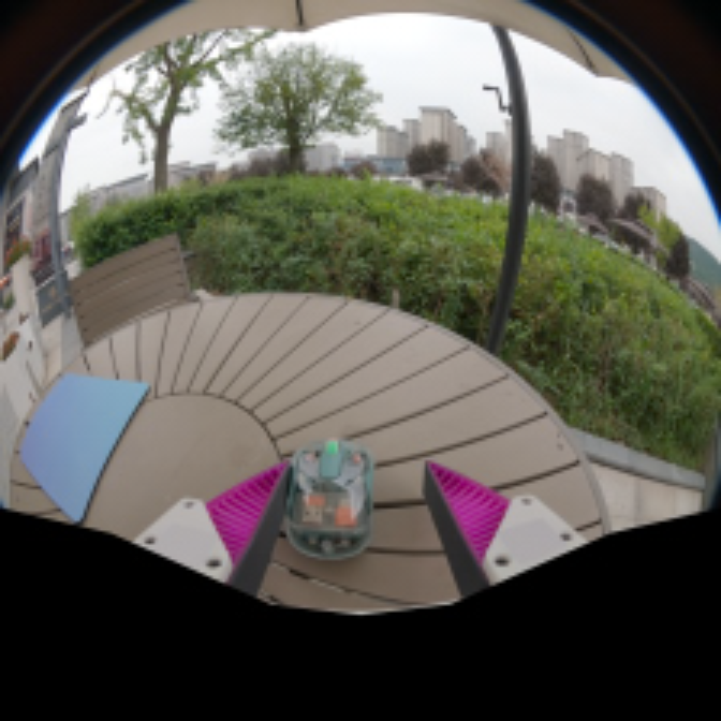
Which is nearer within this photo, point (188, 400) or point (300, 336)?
point (188, 400)

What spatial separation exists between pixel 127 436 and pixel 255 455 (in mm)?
160

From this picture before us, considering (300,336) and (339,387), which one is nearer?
(339,387)

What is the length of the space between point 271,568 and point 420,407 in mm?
197

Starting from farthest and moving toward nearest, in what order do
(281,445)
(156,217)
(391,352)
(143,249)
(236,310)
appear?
1. (156,217)
2. (143,249)
3. (236,310)
4. (391,352)
5. (281,445)

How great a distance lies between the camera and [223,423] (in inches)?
9.57

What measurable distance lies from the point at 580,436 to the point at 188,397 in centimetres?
169.0

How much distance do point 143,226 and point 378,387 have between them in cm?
340.0

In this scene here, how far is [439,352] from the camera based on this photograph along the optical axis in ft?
1.146

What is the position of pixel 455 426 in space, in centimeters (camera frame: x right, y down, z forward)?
(8.8, 6.3, 24.8)

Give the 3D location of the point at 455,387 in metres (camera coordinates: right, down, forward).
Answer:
(0.103, 0.031, 0.294)

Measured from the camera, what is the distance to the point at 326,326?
1.306ft

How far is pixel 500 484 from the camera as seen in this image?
193mm

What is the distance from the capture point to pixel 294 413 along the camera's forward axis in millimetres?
260

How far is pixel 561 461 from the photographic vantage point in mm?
202

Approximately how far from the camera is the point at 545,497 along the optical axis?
17.6cm

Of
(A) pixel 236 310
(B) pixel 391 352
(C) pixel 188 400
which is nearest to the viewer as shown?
(C) pixel 188 400

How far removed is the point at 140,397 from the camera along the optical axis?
0.251 metres

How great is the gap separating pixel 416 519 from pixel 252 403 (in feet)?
0.618

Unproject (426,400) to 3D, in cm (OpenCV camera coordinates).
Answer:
(6.6, 4.2, 27.7)

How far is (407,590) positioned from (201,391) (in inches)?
10.97

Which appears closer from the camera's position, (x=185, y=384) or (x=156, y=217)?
(x=185, y=384)

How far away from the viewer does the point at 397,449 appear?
229 mm
